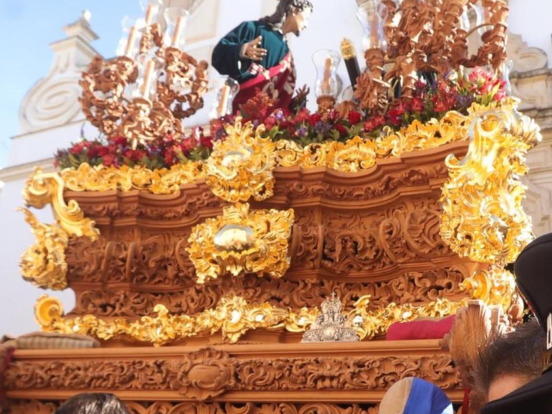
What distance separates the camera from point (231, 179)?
334 cm

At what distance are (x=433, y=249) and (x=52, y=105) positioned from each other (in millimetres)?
11908

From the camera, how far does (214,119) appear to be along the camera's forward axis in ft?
13.6

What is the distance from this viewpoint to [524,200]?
24.2 feet

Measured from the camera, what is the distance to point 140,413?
294cm

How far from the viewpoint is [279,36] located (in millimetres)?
4520

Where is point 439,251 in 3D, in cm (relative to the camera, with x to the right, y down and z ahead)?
(82, 22, 302)

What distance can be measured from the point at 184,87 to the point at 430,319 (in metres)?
2.68

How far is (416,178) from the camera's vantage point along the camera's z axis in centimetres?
313

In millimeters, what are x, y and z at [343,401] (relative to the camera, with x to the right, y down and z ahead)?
(287, 818, 2541)

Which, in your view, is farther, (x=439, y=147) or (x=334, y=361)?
(x=439, y=147)

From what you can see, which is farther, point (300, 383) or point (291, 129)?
point (291, 129)

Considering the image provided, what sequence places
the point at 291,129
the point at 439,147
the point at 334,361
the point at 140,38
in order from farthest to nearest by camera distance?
the point at 140,38
the point at 291,129
the point at 439,147
the point at 334,361

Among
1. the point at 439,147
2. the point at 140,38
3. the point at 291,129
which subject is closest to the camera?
the point at 439,147

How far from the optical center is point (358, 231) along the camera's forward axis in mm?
3335

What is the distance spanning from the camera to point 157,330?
3.49 metres

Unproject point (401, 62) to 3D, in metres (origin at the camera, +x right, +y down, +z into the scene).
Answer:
(0.66, -0.75, 3.30)

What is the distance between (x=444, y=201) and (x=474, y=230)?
0.22 m

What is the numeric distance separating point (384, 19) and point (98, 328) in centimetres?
242

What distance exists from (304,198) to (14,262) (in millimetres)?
9763

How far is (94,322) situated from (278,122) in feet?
5.14

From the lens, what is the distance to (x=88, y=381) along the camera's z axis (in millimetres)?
3098
